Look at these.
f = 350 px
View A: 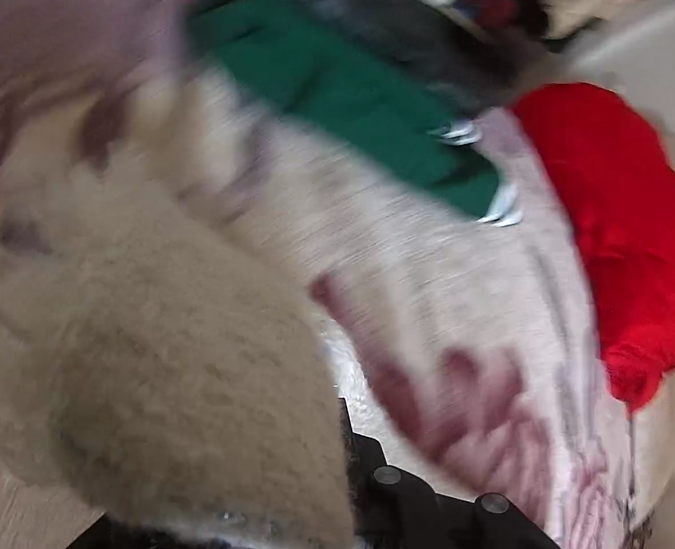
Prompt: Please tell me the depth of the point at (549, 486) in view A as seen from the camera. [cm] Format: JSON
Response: {"result_cm": 37.0}

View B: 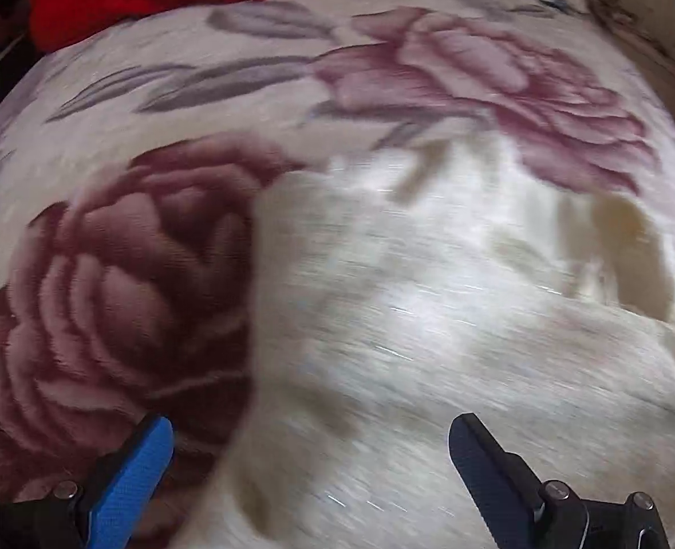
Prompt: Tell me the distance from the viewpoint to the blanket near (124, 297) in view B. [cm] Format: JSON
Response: {"result_cm": 22.1}

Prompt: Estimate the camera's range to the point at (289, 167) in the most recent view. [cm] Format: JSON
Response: {"result_cm": 27.4}

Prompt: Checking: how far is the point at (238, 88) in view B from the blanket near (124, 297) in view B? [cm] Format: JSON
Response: {"result_cm": 23.3}

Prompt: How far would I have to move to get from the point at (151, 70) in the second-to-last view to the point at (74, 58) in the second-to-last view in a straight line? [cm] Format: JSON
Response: {"result_cm": 6.8}

